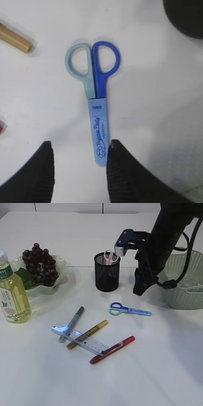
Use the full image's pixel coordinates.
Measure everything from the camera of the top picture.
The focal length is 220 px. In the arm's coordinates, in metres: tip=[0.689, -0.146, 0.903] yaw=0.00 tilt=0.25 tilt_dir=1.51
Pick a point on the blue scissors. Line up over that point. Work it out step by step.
Blue scissors: pixel (95, 101)
Going straight down, the gripper lands at: (76, 107)
Gap right in the picture: about 0.019 m
Gap up in the picture: about 0.008 m
Picture right, in the arm's axes = (cos(yaw), sin(yaw)) = (cos(0.00), sin(0.00)) = (1.000, 0.000)
Picture up, in the arm's axes = (-sin(yaw), cos(yaw)) = (0.000, 1.000)
Move = gap right * picture right + gap up * picture up = 0.019 * (1.000, 0.000) + 0.008 * (0.000, 1.000) = (0.019, 0.008) m
Target = tip + move = (0.689, -0.146) + (0.019, 0.008) = (0.708, -0.138) m
Distance to move = sqrt(0.019^2 + 0.008^2) = 0.021 m
Lined up before the move (within 0.02 m)? 0.021 >= 0.02, so no
